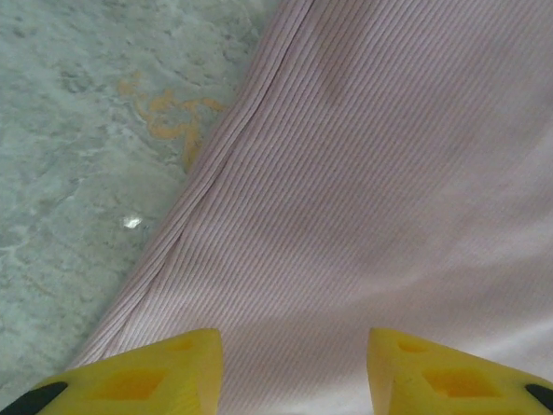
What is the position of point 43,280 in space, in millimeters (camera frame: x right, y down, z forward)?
(-72, 22, 114)

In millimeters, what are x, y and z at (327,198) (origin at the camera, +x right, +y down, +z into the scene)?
(15, -3, 104)

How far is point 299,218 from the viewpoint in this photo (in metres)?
0.106

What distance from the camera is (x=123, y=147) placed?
0.324ft

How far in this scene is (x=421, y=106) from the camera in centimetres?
9.4

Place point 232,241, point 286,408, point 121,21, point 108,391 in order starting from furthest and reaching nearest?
point 286,408
point 232,241
point 121,21
point 108,391

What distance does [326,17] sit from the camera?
0.087m

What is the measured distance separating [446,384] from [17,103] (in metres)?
0.119

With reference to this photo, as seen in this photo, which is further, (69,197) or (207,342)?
(69,197)

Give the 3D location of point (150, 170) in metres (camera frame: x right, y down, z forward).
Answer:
(-0.034, -0.010, 0.101)

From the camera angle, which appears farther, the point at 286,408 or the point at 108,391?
the point at 286,408

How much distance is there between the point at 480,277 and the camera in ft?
0.370

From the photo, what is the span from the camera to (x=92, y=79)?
9.3cm

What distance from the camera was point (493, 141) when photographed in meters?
0.097

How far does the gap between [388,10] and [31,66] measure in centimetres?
8.8

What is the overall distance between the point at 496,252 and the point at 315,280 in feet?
0.185

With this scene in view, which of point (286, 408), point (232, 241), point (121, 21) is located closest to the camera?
point (121, 21)

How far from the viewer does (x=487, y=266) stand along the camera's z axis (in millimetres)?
111

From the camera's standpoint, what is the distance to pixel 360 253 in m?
0.110

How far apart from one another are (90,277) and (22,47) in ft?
0.212

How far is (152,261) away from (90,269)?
19mm

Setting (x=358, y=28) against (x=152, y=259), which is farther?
(x=152, y=259)
